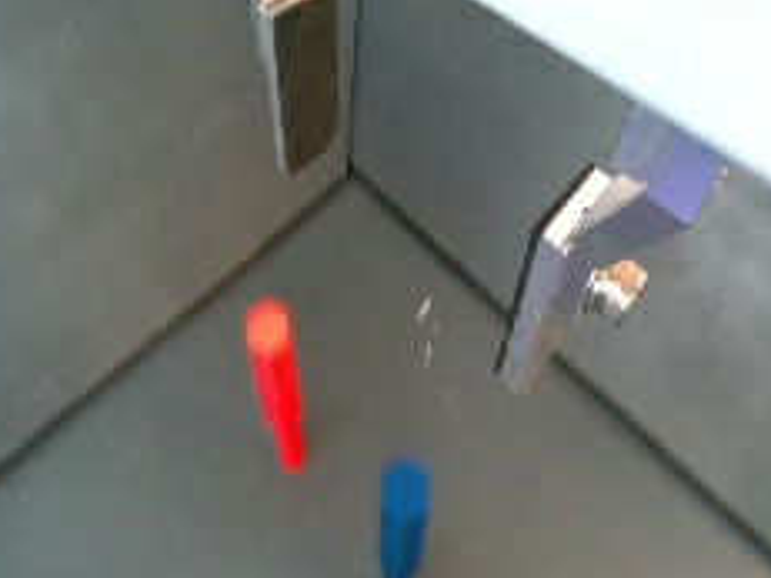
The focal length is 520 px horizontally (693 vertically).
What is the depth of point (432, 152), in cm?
40.0
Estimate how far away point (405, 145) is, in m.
0.414
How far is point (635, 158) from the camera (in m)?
0.092
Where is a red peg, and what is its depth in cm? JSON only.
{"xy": [265, 325], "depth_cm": 25.1}
